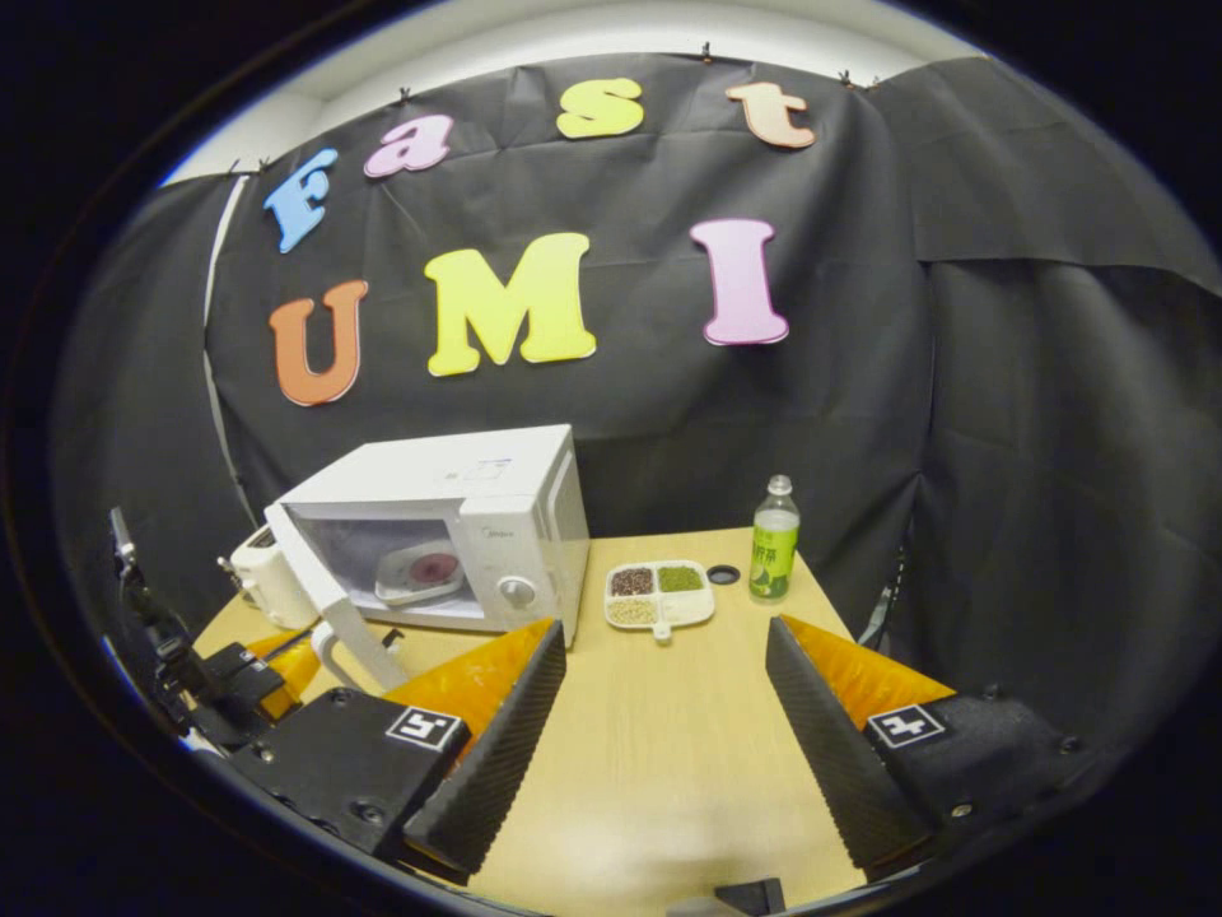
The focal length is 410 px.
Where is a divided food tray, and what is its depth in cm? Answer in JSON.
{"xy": [643, 606], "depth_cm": 56.0}
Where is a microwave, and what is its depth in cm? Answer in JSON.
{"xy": [428, 536], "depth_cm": 59.9}
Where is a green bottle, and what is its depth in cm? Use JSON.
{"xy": [779, 513], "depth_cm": 51.9}
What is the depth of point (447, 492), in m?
0.427
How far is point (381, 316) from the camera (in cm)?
67.4
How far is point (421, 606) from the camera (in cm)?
51.2
